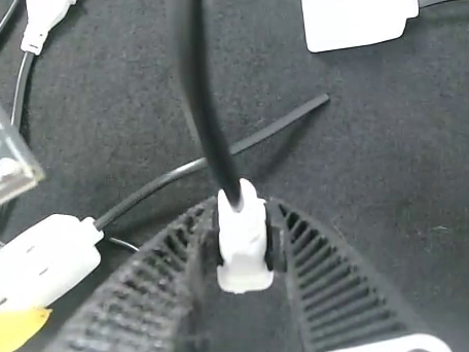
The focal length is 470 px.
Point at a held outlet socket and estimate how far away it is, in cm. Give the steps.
Position in the image: (35, 261)
Edge pixels: (17, 235), (60, 296)
Size in pixels = √((60 - 17)² + (296 - 235)²) = 75 px
Actual size ≈ 3.2 cm
Depth = focal length × actual size / size in pixels = 470 × 3.2 / 75 = 20.1 cm
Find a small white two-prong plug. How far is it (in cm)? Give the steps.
Position in the image: (240, 242)
Edge pixels: (219, 238), (266, 233)
Size in pixels = √((266 - 219)² + (238 - 233)²) = 47 px
Actual size ≈ 1.2 cm
Depth = focal length × actual size / size in pixels = 470 × 1.2 / 47 = 12.0 cm
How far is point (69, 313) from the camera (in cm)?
21.2
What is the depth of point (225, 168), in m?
0.105
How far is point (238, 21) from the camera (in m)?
0.247
